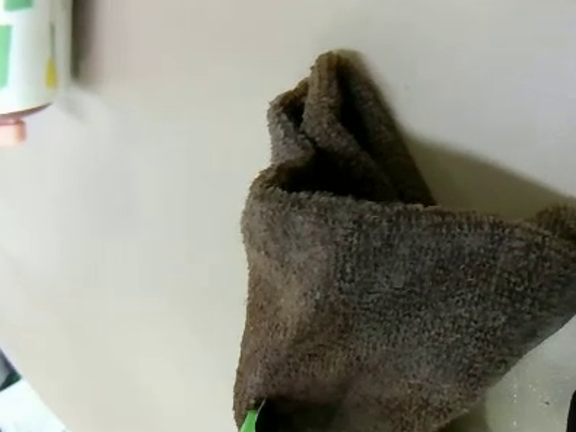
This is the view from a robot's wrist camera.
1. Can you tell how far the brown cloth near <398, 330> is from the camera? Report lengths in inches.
4.6 in
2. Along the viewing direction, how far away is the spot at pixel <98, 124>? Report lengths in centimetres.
23.9 cm
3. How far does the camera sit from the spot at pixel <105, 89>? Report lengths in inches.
8.9 in
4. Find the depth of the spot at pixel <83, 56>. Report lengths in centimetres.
23.1 cm
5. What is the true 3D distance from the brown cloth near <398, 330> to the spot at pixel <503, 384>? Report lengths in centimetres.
5.1 cm
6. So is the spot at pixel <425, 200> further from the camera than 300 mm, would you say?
no
